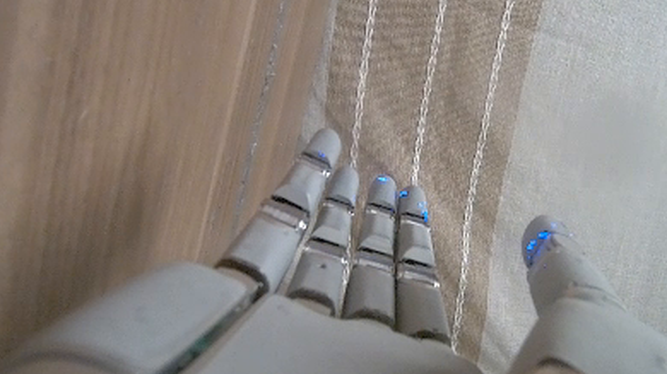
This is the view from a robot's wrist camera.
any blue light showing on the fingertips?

Yes, there are blue glints on some of the fingertips.

What is the Euclidean distance between the point located at (537, 79) and the spot at (96, 280)? Round it. Write numbers in words.

twenty-five inches

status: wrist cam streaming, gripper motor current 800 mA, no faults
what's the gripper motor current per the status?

800 mA

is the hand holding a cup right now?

No, no cup there.

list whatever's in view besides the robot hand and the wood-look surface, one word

Fabric

